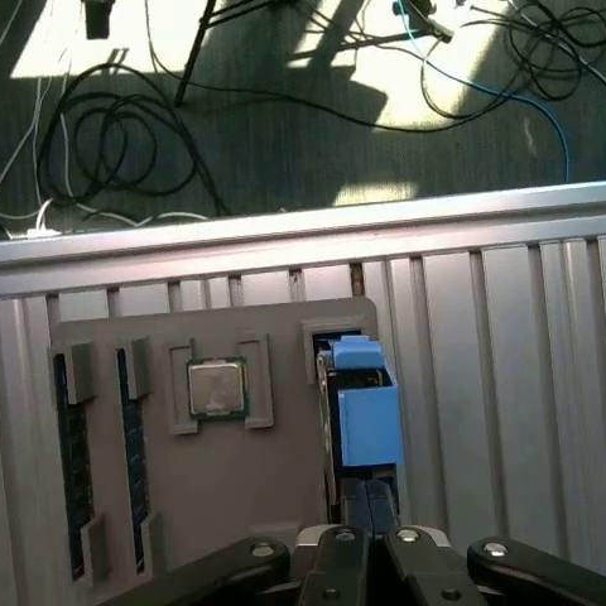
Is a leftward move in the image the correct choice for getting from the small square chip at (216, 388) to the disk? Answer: No
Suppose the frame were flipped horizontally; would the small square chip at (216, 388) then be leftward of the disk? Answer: No
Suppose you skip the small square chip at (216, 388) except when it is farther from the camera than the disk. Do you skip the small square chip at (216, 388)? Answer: No
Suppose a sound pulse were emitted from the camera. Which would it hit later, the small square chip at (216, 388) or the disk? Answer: The small square chip
